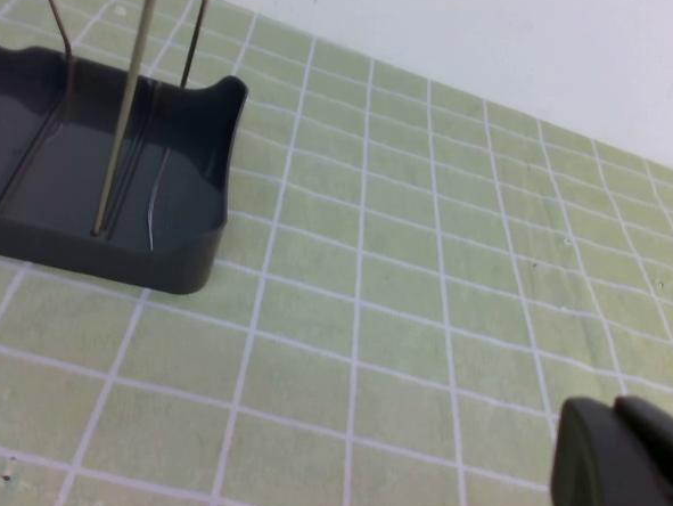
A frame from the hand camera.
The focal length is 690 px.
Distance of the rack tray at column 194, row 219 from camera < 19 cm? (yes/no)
No.
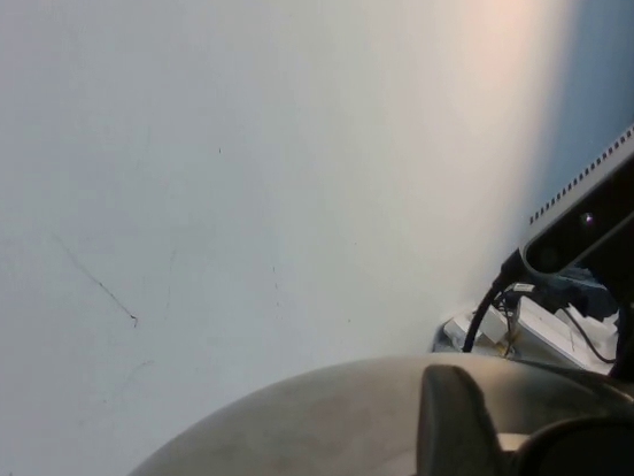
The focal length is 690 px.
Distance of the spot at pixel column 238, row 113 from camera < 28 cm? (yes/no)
No.
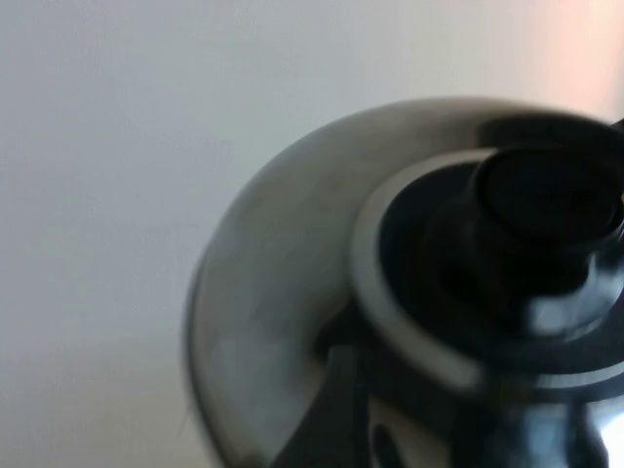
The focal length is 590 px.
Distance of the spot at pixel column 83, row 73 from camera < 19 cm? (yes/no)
No.
